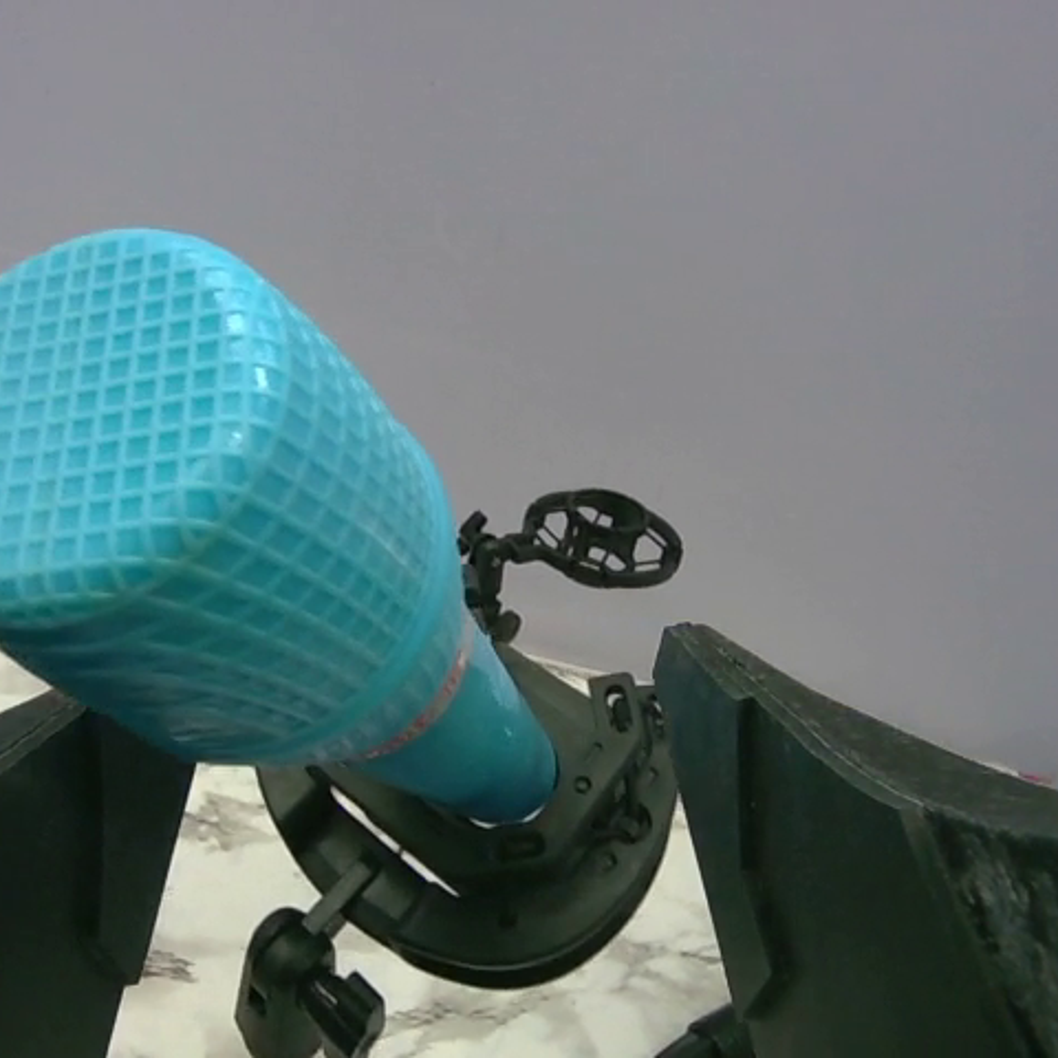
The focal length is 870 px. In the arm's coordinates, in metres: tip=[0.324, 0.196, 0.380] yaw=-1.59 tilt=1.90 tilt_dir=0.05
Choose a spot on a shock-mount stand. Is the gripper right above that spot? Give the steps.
Shock-mount stand: at (512, 904)
Spot straight below the gripper: (377, 931)
Error right in the picture: about 0.028 m
Error up in the picture: about 0.000 m
Picture right, in the arm's axes = (cos(yaw), sin(yaw)) = (cos(-1.59), sin(-1.59)) = (-0.019, -1.000)
Picture up, in the arm's axes = (-sin(yaw), cos(yaw)) = (1.000, -0.019)
Move = error right * picture right + error up * picture up = 0.028 * (-0.019, -1.000) + 0.000 * (1.000, -0.019) = (-0.001, -0.028) m
New position = tip + move = (0.324, 0.196) + (-0.001, -0.028) = (0.323, 0.168) m
Distance to move = sqrt((-0.001)^2 + (-0.028)^2) = 0.028 m
Lined up (within 0.02 m)? 0.028 >= 0.02, so no
